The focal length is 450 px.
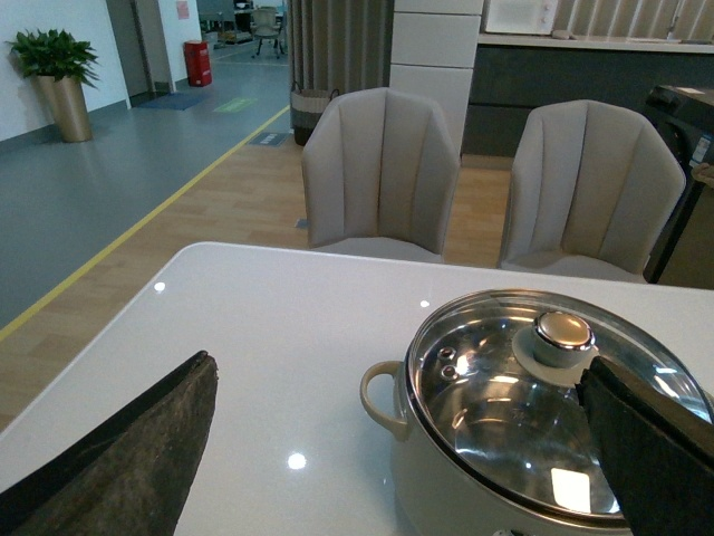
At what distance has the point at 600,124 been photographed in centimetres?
135.2

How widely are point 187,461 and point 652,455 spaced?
0.087 metres

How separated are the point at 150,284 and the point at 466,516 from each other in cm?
62.5

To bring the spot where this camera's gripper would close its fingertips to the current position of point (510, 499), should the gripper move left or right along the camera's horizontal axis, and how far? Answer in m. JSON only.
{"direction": "right", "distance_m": 0.091}

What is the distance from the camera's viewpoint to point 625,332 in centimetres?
41.0

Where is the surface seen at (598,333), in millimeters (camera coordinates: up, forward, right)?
(-56, 425, 233)

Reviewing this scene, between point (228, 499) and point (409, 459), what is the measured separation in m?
0.188

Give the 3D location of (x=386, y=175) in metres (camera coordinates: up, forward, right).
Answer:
(0.326, 1.471, 0.101)

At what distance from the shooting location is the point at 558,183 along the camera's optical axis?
1.380 meters

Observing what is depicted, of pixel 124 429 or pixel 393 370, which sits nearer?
pixel 124 429

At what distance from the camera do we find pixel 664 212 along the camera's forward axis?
131.9 centimetres

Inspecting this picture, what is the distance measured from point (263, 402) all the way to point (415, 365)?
0.721 feet

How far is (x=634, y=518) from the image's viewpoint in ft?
0.278

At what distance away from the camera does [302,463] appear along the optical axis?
1.507ft

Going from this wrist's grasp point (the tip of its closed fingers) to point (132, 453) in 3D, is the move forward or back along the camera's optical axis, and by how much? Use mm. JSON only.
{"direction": "back", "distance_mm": 33}

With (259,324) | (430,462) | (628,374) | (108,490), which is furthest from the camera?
(259,324)

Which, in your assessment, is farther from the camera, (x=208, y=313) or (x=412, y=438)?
(x=208, y=313)

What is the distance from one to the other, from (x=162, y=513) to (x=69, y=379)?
1.935 ft

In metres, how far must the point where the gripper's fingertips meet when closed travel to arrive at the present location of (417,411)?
0.269

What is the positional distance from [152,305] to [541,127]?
1195 mm

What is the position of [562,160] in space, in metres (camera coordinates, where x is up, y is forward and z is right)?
(0.351, 1.359, 0.635)

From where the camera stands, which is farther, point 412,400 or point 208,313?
point 208,313

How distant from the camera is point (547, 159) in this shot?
135.0 centimetres

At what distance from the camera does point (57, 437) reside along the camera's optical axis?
487 millimetres

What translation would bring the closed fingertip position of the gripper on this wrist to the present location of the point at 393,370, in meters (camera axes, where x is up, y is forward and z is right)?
(-0.067, 0.312, 0.026)

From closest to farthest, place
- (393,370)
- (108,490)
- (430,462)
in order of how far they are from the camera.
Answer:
(108,490) → (430,462) → (393,370)

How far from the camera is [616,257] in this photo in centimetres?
143.2
